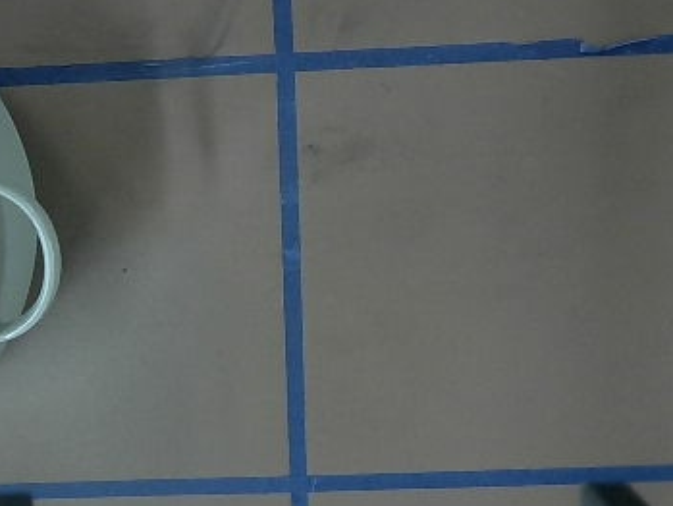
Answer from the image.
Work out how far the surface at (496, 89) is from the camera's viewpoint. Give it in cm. 47.3
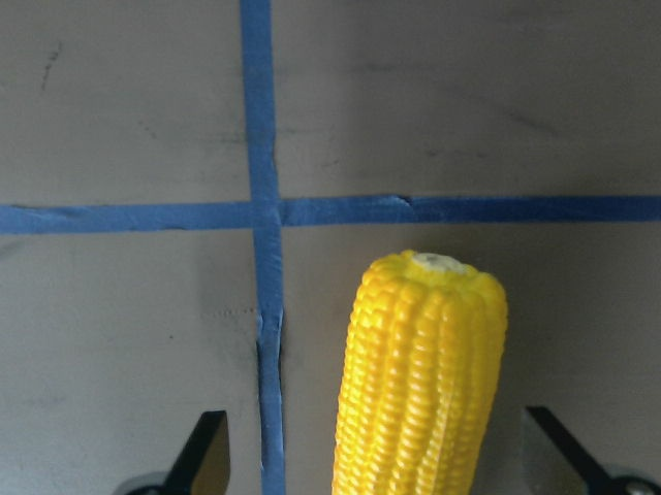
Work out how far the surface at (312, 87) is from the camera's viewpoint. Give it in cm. 16.4
